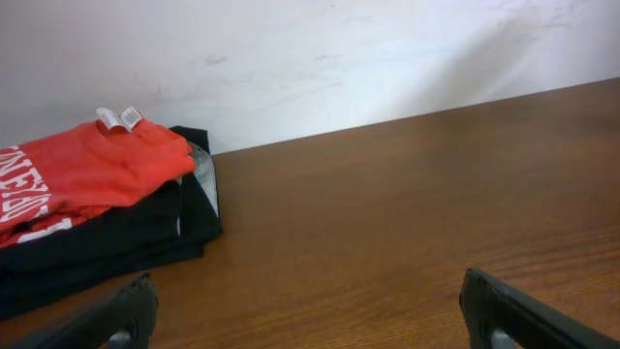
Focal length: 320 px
The real-world distance between the point at 198,15 and the point at 108,335 is approximately 54.6 centimetres.
The point at 108,335 lies at roughly 7.3 centimetres from the camera.
Between the point at 146,233 and the point at 198,15, the more distant from the lens is the point at 198,15.
The point at 422,177 lies at roughly 45.3 centimetres from the camera.
The image puts the point at 96,222 at a depth of 35.7 centimetres.
Along the camera's viewing axis, the point at 209,312 is 30.0 centimetres out.
In this image, the depth of the point at 393,291 is roughly 29.4 centimetres.
